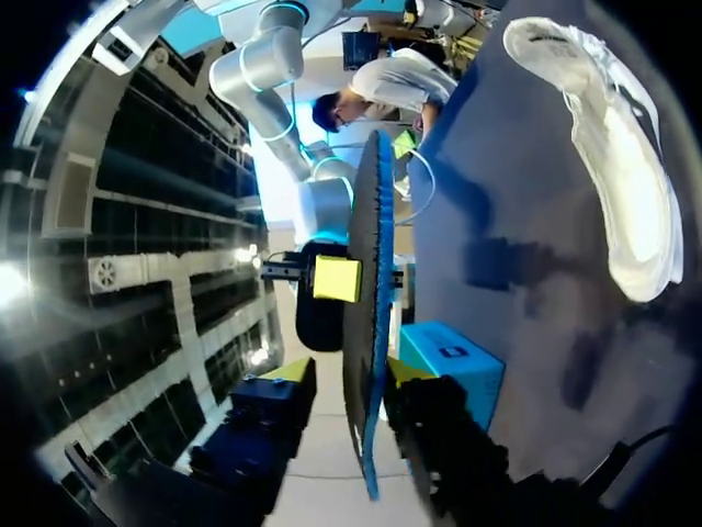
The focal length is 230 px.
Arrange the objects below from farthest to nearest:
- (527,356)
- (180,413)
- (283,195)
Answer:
(180,413), (283,195), (527,356)

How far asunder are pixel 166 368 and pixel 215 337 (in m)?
1.175

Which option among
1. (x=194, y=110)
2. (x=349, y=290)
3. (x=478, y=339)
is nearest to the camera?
(x=349, y=290)

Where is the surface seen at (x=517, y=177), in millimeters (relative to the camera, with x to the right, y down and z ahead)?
(286, -155, 296)

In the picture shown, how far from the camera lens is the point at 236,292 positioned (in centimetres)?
407.8

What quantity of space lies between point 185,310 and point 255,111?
3.537 m

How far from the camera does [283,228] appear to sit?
234.9 centimetres

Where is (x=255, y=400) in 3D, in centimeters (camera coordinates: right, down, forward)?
(-3.1, 4.4, 6.4)

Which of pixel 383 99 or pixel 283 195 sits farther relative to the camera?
pixel 283 195

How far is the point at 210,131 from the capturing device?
123.96 inches

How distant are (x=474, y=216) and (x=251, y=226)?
478.3cm

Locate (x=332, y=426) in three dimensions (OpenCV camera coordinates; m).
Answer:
(-0.165, 1.620, 1.986)

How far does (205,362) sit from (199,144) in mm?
3724

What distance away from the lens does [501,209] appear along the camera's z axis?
1.178 ft

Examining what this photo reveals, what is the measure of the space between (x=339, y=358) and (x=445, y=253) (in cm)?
235.1

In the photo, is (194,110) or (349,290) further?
(194,110)

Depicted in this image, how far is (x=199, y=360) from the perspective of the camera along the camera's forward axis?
2.980 meters

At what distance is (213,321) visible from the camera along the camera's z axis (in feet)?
11.258

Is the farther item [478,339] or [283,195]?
[283,195]

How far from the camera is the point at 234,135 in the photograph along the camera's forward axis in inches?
150.16

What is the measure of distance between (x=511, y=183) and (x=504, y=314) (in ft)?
0.791

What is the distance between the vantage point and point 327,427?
1973mm

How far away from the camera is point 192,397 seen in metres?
2.647
